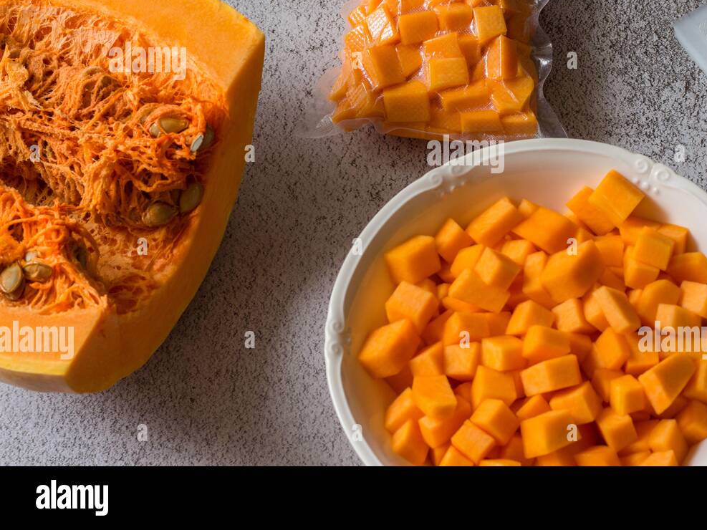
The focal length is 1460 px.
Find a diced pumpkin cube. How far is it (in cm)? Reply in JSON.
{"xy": [571, 272], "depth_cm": 77.6}
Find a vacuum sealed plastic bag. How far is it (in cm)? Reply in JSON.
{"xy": [443, 23], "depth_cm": 87.1}
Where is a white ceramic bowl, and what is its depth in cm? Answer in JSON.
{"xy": [548, 188], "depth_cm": 82.9}
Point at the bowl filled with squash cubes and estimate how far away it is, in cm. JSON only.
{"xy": [552, 318], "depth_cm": 78.4}
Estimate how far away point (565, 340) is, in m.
0.771
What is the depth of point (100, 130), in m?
0.797
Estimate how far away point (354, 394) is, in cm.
77.5
